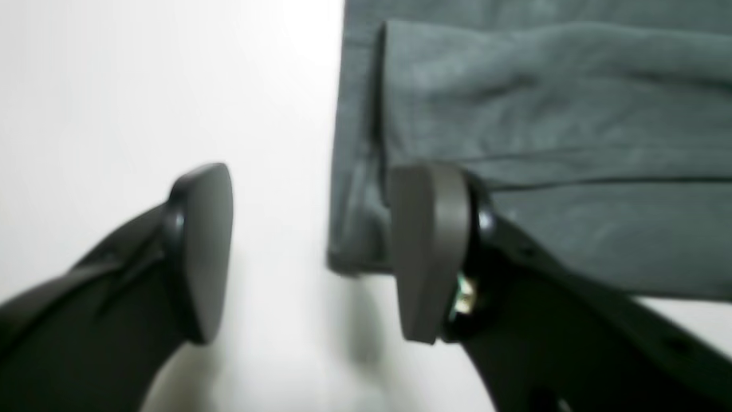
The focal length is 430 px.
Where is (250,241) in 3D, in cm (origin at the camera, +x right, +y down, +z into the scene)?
(-4.7, 1.4, 17.3)

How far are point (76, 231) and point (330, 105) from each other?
12.1 cm

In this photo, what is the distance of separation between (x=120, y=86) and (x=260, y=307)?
10.5 cm

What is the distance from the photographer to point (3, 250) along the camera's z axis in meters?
0.18

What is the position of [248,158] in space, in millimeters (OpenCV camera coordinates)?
(-46, -19, 166)

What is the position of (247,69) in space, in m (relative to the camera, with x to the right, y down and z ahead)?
(-0.045, -0.051, 0.161)

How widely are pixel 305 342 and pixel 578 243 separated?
11.3 centimetres

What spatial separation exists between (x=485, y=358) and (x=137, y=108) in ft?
0.50

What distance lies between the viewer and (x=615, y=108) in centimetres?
16.0

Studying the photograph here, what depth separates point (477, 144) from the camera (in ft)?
0.53

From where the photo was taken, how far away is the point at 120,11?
0.16 metres

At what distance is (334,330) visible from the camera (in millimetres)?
179

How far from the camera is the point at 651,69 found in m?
0.16

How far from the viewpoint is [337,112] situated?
0.528 feet

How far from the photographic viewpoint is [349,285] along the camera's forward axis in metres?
0.17

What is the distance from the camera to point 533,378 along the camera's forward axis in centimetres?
7.8

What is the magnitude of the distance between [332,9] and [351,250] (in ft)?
0.29

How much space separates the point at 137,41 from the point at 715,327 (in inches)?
9.58
